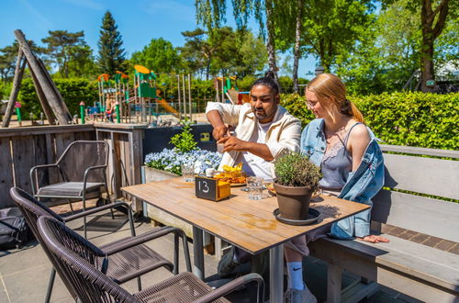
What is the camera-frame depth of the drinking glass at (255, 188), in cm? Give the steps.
Edges: (254, 176), (254, 199)
Actual size parallel to the image plane ≈ 13.4 cm
Size in the image = 199 - 176 = 23 px
Focal length ≈ 330 px
Distance = focal length · actual size / size in the image = 330 · 13.4 / 23 = 192.3 cm
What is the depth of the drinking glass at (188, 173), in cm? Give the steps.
Edges: (187, 163), (187, 181)
Actual size parallel to the image plane ≈ 13.6 cm
Size in the image = 181 - 163 = 18 px
Distance = focal length · actual size / size in the image = 330 · 13.6 / 18 = 249.3 cm
